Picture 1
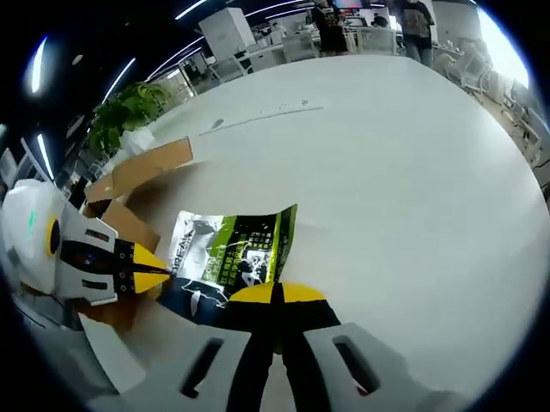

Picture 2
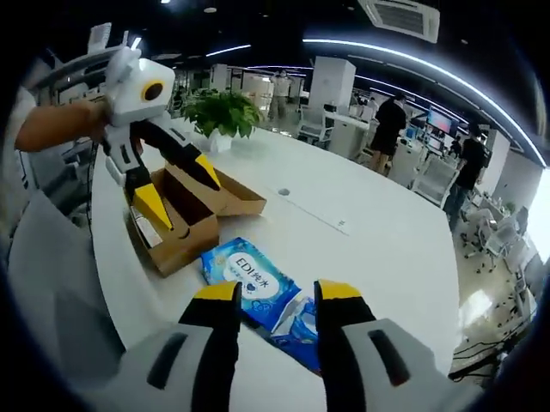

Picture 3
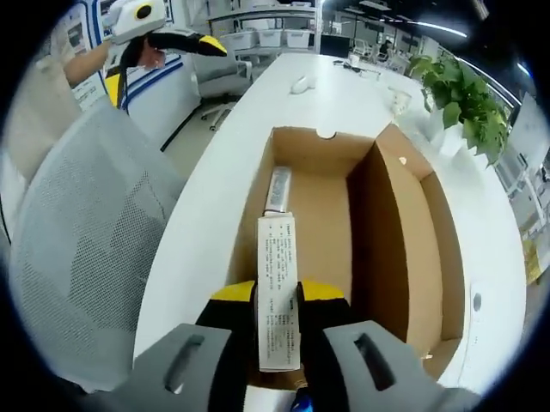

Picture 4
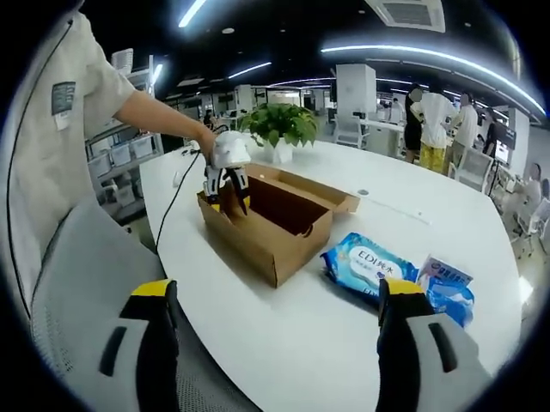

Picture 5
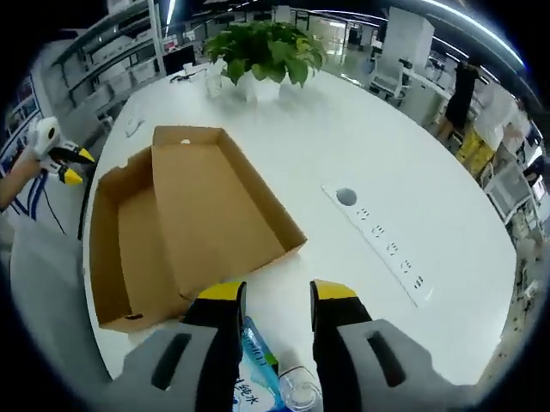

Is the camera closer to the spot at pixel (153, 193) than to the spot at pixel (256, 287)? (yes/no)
no
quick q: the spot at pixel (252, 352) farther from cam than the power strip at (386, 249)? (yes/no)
no
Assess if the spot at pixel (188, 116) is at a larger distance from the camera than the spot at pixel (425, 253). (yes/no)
yes
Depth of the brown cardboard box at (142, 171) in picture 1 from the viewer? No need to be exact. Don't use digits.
one hundred eighty-five millimetres
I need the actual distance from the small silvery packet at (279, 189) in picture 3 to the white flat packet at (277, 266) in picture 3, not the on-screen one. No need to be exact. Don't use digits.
one hundred forty-seven millimetres
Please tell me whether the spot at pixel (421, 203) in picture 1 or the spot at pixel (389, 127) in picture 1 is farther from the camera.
the spot at pixel (389, 127) in picture 1
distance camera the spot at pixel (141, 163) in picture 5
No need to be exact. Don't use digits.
two hundred eighty-nine millimetres
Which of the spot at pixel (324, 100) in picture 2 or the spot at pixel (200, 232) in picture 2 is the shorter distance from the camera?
the spot at pixel (200, 232) in picture 2
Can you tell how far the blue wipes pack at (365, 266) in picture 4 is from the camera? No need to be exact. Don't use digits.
two hundred seventy millimetres
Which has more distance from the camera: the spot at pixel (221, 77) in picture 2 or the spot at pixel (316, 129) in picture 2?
the spot at pixel (221, 77) in picture 2
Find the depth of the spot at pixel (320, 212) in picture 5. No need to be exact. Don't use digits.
three hundred one millimetres
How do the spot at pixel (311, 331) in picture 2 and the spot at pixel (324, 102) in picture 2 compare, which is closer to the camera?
the spot at pixel (311, 331) in picture 2
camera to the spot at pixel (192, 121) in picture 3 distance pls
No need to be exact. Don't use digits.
one thousand eight hundred sixty-eight millimetres
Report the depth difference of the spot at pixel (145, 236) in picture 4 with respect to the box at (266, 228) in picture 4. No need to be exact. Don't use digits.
one thousand one hundred seventy-eight millimetres
